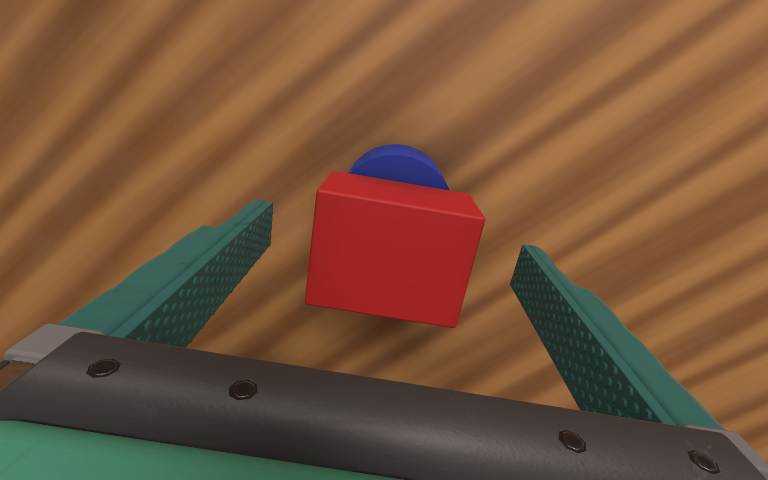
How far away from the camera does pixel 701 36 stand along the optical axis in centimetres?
26.2

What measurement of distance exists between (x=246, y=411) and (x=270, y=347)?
31.6 cm

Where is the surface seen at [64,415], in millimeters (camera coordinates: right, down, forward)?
(-47, 26, 59)

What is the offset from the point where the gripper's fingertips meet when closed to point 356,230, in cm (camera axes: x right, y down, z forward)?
(-2.0, -0.7, 0.4)

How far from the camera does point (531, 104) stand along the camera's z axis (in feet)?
0.921

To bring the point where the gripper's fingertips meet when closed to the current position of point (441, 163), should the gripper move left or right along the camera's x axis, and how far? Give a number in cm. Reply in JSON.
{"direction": "right", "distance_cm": 3.7}

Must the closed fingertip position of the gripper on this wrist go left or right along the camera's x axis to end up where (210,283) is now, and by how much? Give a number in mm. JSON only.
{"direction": "left", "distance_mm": 66}

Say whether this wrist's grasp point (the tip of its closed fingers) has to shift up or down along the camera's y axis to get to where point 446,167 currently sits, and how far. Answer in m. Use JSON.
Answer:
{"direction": "up", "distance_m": 0.057}

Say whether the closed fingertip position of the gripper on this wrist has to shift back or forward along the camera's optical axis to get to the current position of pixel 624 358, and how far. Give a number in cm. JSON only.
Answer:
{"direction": "back", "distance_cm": 9.0}

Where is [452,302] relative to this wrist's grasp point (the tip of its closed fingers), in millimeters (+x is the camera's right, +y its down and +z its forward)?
(33, 33, 18)

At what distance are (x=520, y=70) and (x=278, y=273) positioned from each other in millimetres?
241

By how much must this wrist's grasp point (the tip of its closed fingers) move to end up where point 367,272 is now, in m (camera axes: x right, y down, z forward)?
(-0.015, 0.016, 0.013)

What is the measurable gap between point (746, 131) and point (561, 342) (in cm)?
26.1

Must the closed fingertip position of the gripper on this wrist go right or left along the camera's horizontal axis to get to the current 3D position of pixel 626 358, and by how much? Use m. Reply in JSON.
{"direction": "right", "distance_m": 0.066}

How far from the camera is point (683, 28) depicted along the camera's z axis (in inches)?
10.27

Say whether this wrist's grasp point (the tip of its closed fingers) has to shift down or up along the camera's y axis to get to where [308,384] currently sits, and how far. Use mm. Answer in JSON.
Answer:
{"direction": "down", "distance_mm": 24}

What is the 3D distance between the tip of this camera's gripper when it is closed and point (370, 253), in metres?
0.017

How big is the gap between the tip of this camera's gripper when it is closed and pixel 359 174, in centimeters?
6.6

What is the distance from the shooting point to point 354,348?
14.16 inches

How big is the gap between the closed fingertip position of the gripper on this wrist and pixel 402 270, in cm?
1.9
